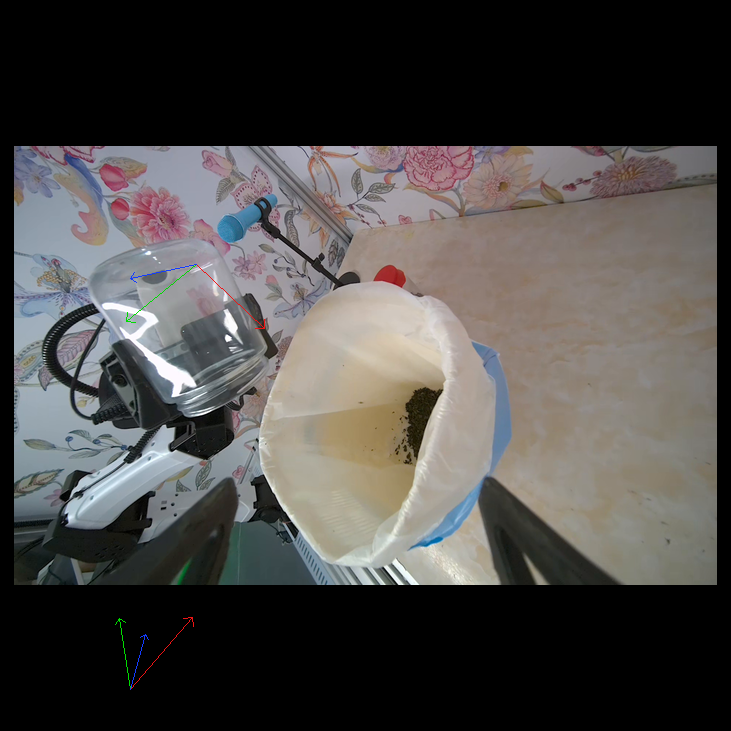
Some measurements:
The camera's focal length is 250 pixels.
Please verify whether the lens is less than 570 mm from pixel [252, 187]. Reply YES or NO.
NO.
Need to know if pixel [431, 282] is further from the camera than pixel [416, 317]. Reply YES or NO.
YES.
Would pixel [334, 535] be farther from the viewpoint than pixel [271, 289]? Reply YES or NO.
NO.
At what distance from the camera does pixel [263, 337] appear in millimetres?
234
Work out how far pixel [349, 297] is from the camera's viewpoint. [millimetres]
314
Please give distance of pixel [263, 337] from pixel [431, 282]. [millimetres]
492
